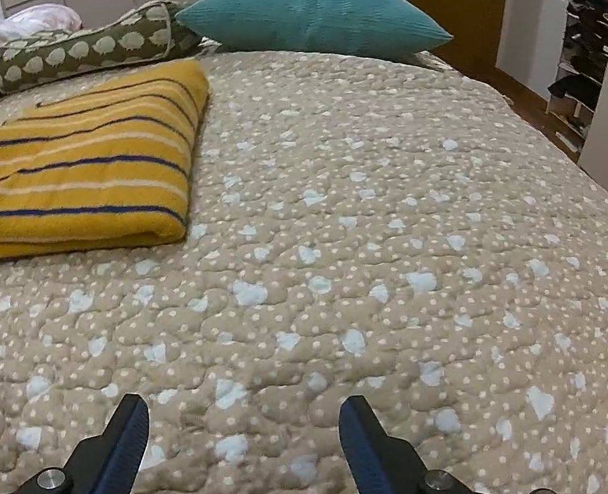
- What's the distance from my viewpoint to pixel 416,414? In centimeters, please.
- 16.0 cm
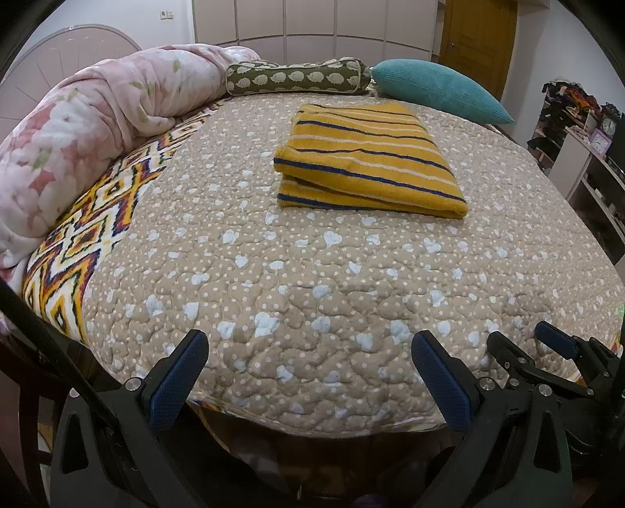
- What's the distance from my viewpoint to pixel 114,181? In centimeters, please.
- 31.2 cm
